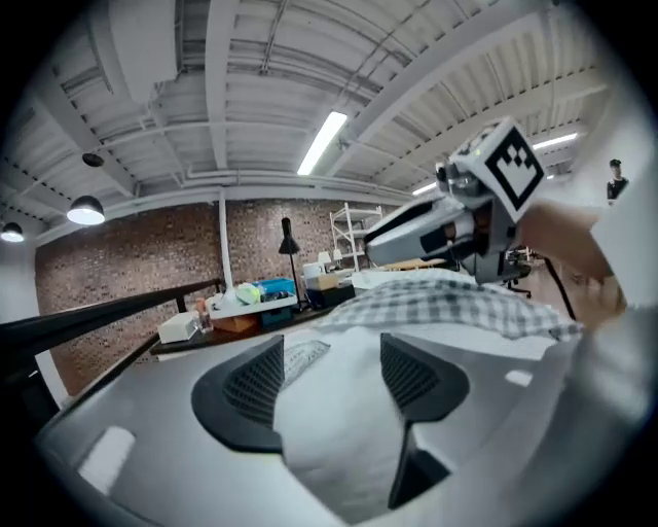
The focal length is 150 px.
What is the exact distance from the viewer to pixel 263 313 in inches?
25.03

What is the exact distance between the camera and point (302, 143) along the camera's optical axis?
86.86 inches

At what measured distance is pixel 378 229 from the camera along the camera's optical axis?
0.187m

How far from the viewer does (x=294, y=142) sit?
214.2cm

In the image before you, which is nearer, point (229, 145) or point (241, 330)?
point (241, 330)

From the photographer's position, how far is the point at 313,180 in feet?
9.351

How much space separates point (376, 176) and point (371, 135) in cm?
193.1

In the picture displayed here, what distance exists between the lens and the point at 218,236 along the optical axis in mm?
2308

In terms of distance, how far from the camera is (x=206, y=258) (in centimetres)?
218.9

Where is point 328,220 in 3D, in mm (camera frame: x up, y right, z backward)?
(862, -137, -3356)

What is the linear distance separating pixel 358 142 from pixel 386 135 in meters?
0.778

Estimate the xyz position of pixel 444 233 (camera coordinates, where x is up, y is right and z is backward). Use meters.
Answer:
(0.024, 0.097, -0.121)

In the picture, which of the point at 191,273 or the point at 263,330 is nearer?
the point at 263,330

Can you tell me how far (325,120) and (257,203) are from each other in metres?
1.978

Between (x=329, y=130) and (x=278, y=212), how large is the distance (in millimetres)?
1841

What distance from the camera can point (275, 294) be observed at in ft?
2.293

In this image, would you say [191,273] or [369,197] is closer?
[191,273]

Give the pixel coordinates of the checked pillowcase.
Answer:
(452, 304)
